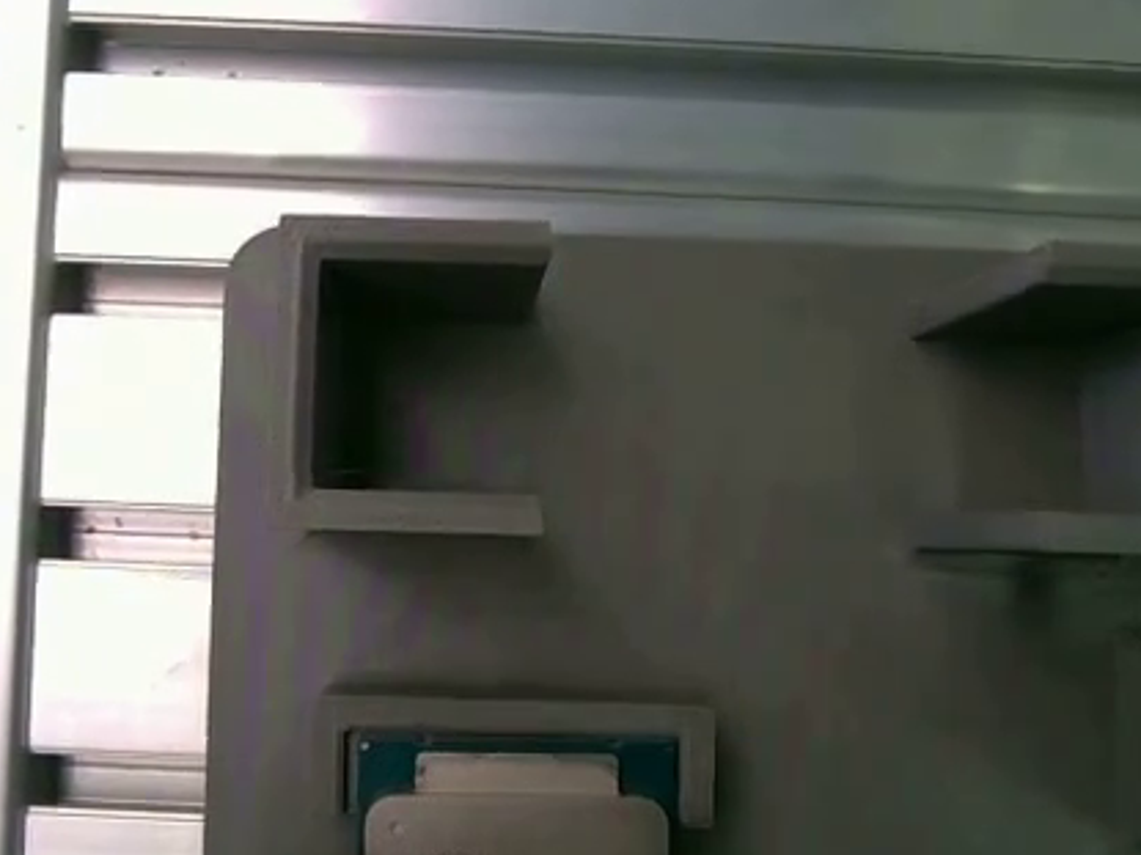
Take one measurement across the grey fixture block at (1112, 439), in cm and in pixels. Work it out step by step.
Real size ~ 3.8 cm
Endpoints: (1112, 246), (1112, 553)
Size in the image = 553 - 246 = 307 px
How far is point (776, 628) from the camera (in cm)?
17.0
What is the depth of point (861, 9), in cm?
18.0
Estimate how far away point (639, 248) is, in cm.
17.2
